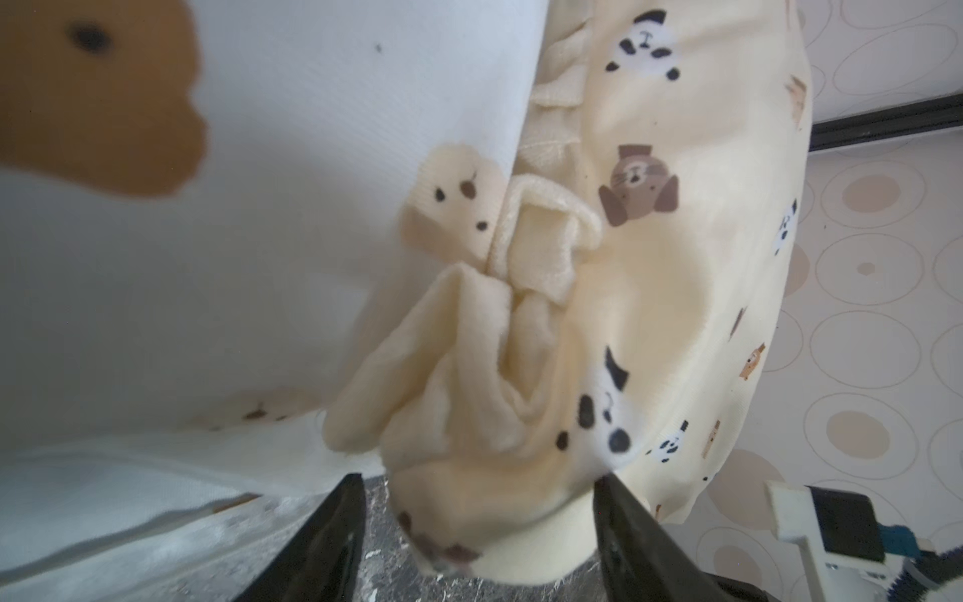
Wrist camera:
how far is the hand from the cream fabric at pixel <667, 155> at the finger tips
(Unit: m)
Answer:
0.12
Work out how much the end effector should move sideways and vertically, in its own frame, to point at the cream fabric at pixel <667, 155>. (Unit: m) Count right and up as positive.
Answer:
(0.07, 0.08)
